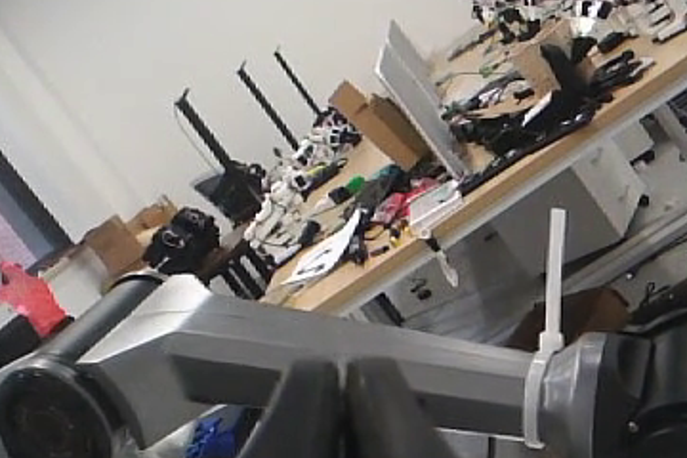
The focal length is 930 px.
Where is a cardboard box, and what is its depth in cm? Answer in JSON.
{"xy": [378, 119], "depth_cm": 234.6}
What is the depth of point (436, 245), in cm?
189.9
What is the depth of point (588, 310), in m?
2.321
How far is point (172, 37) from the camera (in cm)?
533.0
